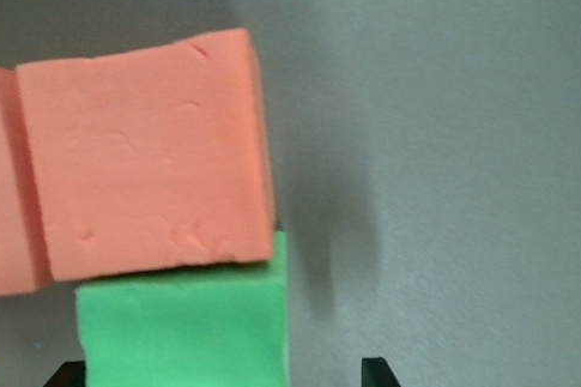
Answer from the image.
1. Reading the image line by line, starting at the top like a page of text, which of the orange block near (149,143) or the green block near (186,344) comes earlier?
the orange block
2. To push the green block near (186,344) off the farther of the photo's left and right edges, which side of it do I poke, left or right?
left
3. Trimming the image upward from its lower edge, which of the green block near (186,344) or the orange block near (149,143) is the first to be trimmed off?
the green block
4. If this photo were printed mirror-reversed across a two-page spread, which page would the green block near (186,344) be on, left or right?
right
